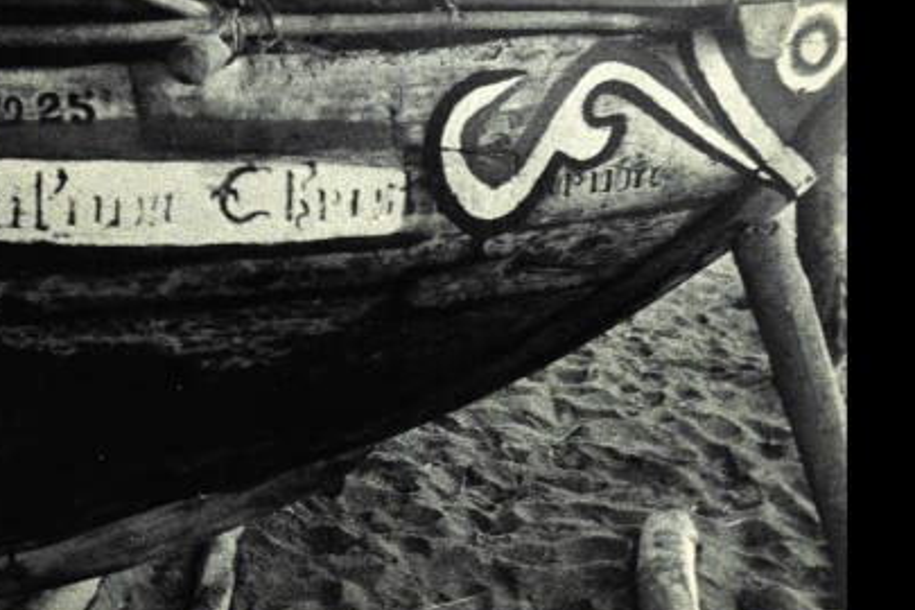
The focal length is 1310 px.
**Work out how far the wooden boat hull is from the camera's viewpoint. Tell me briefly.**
2.66 meters from the camera.

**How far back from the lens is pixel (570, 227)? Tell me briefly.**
Pixel (570, 227) sits about 2.77 meters away.

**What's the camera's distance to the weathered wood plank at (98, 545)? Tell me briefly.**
It's about 2.99 meters away.

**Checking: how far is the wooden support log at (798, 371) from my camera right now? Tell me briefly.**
It's about 2.86 meters away.

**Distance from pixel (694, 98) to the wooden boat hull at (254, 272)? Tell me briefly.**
Estimated: 0.97 meters.

